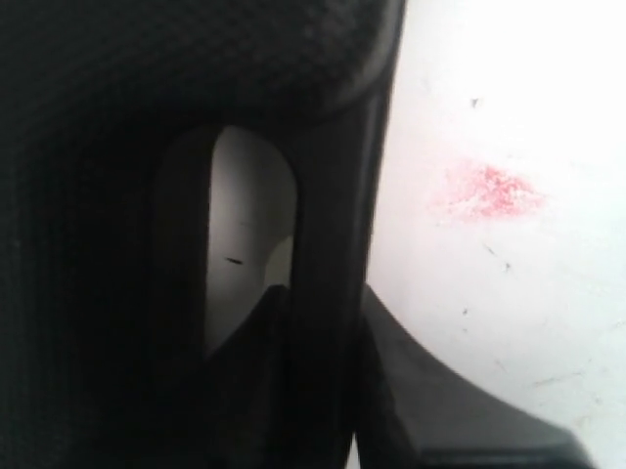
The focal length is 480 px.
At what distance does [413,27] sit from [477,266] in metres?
0.061

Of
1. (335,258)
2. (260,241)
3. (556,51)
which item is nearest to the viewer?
(335,258)

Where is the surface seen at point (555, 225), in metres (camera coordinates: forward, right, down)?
(0.119, 0.059, 0.003)

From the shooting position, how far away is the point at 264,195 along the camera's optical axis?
4.99 inches

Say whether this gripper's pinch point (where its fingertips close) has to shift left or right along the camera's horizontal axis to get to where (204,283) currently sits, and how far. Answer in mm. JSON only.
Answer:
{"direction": "left", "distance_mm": 31}

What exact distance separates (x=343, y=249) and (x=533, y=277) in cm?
6.8

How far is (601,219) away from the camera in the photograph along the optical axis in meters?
0.117

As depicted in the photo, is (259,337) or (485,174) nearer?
(259,337)

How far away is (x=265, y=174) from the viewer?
12.5 cm

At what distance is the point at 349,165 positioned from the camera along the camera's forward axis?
2.93 inches

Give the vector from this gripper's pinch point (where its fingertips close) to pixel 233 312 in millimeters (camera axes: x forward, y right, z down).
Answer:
(15, -24, -6)

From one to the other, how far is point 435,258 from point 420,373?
5.2 centimetres

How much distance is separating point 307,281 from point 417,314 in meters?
0.058

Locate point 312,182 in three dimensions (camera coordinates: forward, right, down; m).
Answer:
(0.075, 0.000, -0.005)

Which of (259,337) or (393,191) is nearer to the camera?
(259,337)

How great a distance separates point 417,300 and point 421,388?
2.36 inches

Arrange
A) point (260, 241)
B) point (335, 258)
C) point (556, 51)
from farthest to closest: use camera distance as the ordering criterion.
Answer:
point (260, 241), point (556, 51), point (335, 258)

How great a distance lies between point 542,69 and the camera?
0.111 m

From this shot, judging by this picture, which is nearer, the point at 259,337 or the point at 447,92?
the point at 259,337

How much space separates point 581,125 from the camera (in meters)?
0.113

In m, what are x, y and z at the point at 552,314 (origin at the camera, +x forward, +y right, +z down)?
(0.124, 0.061, 0.026)

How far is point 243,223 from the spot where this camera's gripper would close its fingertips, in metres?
0.038

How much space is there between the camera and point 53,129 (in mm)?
65

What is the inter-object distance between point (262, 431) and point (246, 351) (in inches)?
1.02

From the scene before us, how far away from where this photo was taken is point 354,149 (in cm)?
7.4

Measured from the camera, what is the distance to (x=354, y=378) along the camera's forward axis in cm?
7.4
